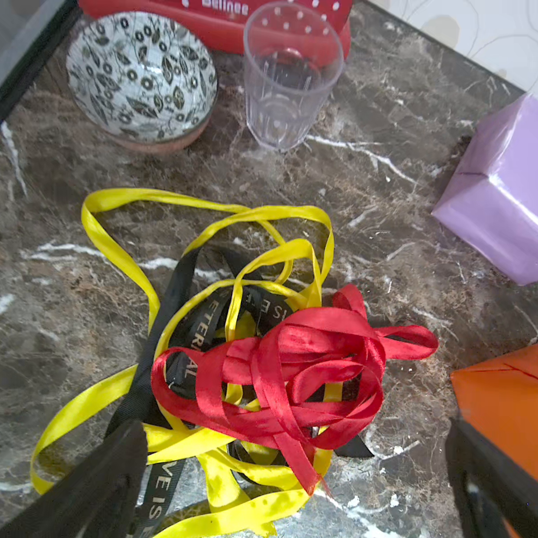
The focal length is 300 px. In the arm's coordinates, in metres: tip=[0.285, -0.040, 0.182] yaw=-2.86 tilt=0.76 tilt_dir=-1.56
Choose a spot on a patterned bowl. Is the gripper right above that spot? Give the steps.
Patterned bowl: pixel (142, 74)
Where the gripper would land: (248, 387)
Offset right in the image ≈ -0.108 m
Offset up in the image ≈ 0.264 m
Image right, in the arm's axes = (cos(yaw), sin(yaw)) = (cos(-2.86), sin(-2.86)) = (-0.961, -0.278)
Image up, in the arm's axes = (-sin(yaw), cos(yaw)) = (0.278, -0.961)
Move = offset right · image right + offset up · image up = -0.108 · (-0.961, -0.278) + 0.264 · (0.278, -0.961) = (0.177, -0.224) m
Target = tip + move = (0.285, -0.040) + (0.177, -0.224) = (0.462, -0.264) m
Length of the move = √(0.177² + (-0.224)²) = 0.285 m
Lined up (within 0.02 m)? 0.285 ≥ 0.02, so no
